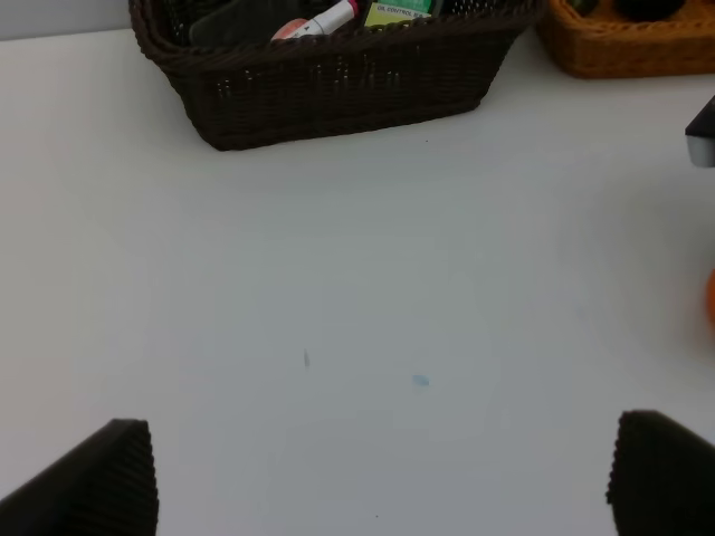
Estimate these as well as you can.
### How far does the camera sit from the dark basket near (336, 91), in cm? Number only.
50.8

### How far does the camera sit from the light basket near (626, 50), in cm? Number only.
57.6

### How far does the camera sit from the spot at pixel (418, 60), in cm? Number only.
50.2

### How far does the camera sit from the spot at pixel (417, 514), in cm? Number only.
37.2

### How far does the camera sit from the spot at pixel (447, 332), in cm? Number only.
44.6

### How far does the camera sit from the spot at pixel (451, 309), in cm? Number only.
45.7

